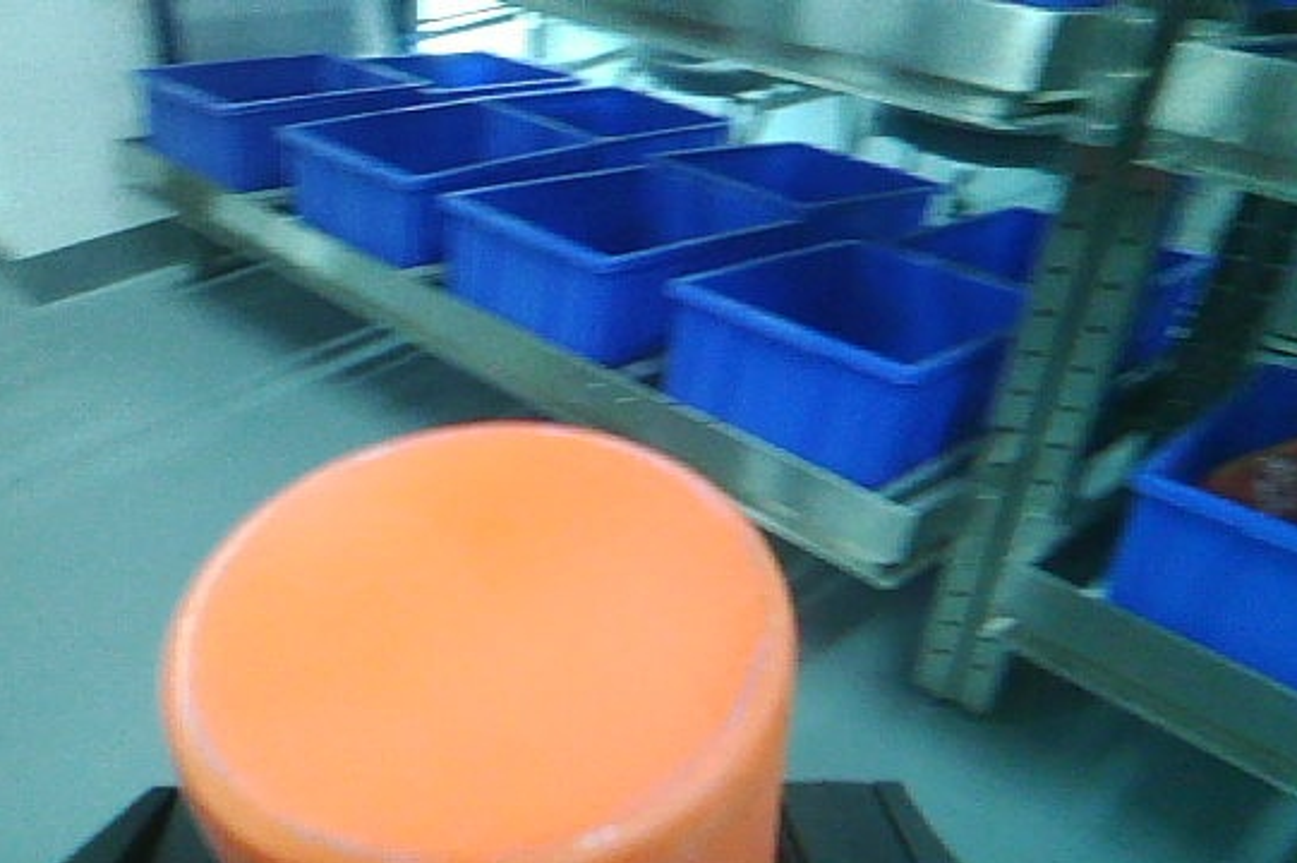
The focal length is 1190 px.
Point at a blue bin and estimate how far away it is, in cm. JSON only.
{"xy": [852, 353], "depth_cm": 133.6}
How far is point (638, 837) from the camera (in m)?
0.08
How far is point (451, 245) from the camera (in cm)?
182.4
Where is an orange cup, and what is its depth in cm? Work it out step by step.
Location: (478, 684)
Endpoints: (185, 786), (777, 786)
Size in pixels = 777 - 185 = 592 px
Actual size: about 4.2 cm
Distance = focal length * actual size / size in pixels = 1190 * 4.2 / 592 = 8.4 cm
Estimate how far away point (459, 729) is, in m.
0.08
